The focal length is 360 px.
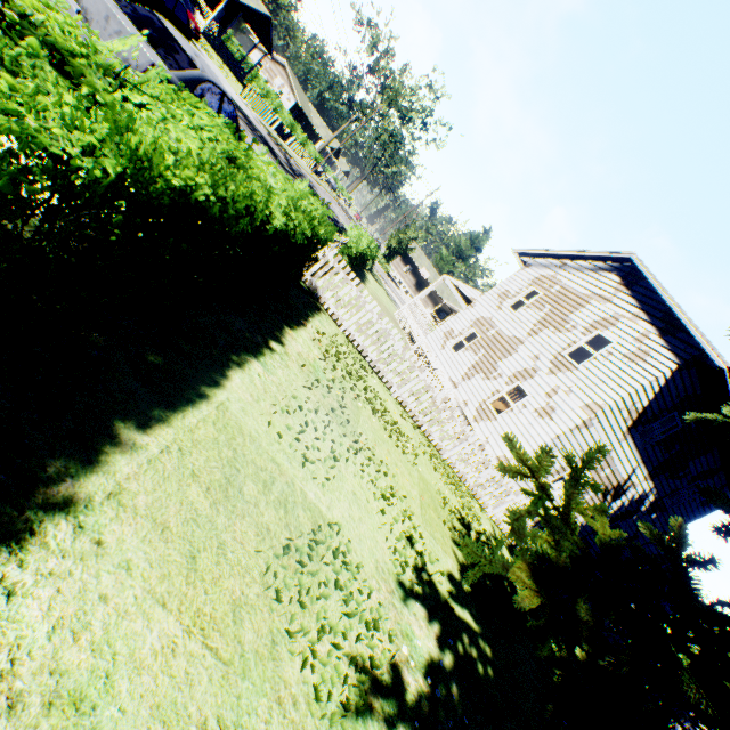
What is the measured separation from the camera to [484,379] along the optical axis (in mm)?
16344

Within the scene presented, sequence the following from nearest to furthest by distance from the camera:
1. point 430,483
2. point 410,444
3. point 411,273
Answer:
point 430,483 → point 410,444 → point 411,273

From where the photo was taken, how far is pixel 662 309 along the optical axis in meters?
13.1

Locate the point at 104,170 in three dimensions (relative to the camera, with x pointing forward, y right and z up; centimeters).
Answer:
(206, -147, 110)

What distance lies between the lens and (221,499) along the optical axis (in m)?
3.24

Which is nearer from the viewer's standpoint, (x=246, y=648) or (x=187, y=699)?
(x=187, y=699)

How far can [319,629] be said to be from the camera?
3.21 meters

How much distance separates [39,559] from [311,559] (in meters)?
2.28

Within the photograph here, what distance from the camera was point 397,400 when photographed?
10.7m

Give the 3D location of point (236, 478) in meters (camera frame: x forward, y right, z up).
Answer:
(3.55, -1.25, -1.10)

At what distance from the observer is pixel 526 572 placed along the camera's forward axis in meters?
3.22

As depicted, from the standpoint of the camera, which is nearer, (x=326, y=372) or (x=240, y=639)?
(x=240, y=639)

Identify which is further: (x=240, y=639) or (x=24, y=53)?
(x=240, y=639)

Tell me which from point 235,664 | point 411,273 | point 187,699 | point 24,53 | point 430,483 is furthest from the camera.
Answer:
point 411,273

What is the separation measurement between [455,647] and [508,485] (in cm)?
698

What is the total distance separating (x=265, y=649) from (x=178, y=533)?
108 cm

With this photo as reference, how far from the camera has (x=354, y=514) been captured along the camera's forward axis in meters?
4.94

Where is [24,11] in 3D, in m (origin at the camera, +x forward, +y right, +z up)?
(1.87, -1.75, 1.81)

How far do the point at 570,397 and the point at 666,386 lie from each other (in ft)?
9.12

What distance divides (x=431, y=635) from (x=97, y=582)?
4190 mm

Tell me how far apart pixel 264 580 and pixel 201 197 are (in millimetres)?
3075

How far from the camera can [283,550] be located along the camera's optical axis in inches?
136

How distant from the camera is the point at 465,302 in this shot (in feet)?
82.6
